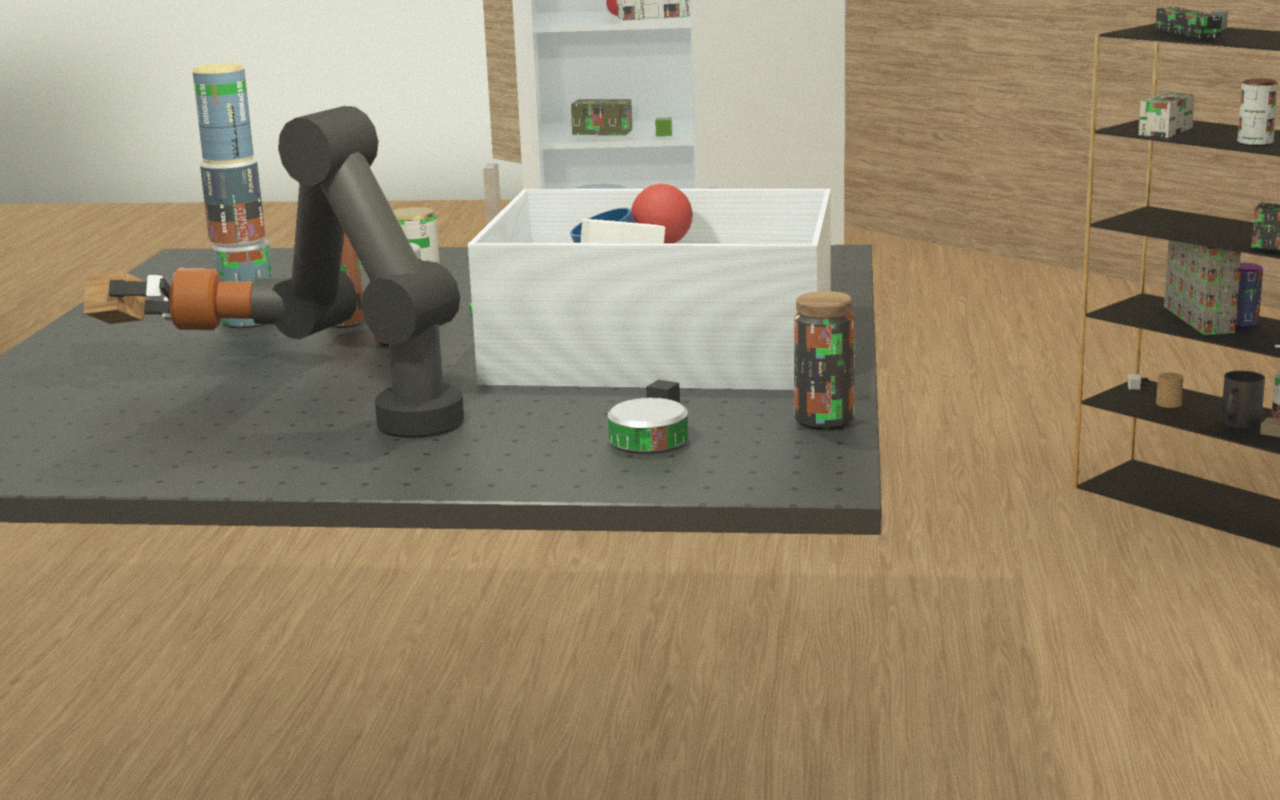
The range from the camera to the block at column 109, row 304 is 2.09 meters.
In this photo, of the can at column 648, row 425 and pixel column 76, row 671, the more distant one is pixel column 76, row 671.
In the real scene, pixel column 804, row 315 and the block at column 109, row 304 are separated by 0.85 meters, point to point.
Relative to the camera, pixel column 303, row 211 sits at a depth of 1.95 meters.
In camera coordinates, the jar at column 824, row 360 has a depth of 1.84 meters.
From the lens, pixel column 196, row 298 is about 2.09 meters away.
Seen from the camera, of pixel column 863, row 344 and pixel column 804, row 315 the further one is pixel column 863, row 344.
